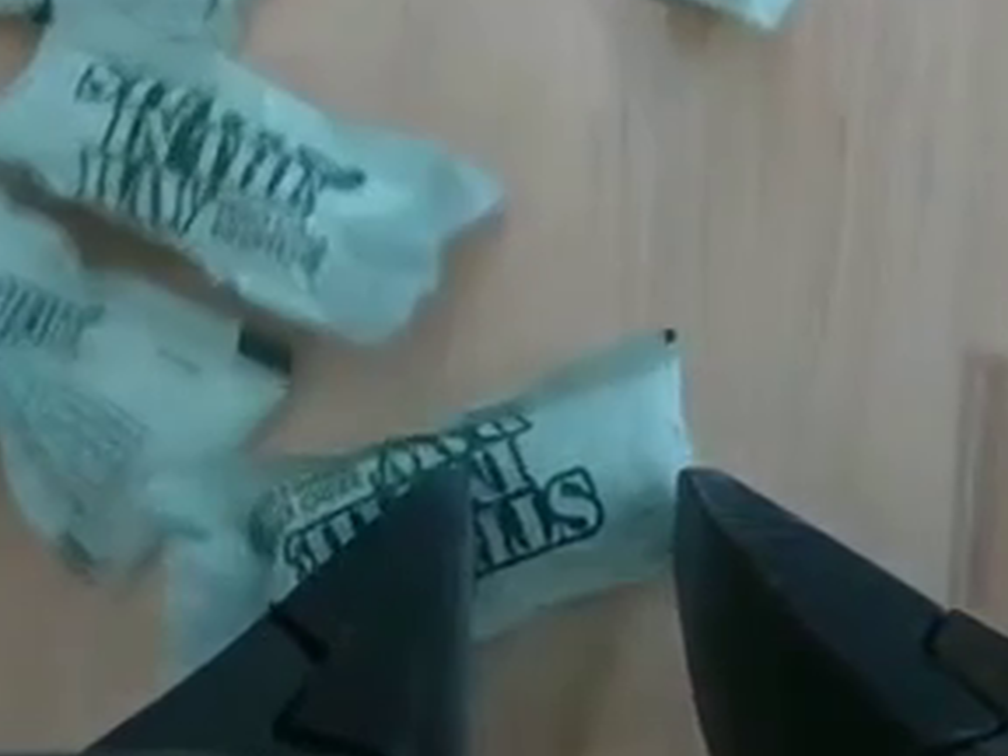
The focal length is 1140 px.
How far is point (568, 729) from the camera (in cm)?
10.9
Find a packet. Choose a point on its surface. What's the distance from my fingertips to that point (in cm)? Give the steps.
Where the fingertips would meet: at (601, 533), depth: about 10.9 cm
Packet: at (313, 204), depth: about 12.1 cm
Forward = object depth - fingertip depth = 12.1 - 10.9 = 1.2 cm
Right of the fingertips: about -2.9 cm
Down from the fingertips: about -3.3 cm
Straight-line distance = sqrt(forward^2 + right^2 + down^2) = sqrt(1.2^2 + (-2.9)^2 + (-3.3)^2) = 4.6 cm
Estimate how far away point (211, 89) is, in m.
0.13
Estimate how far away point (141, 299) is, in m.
0.12
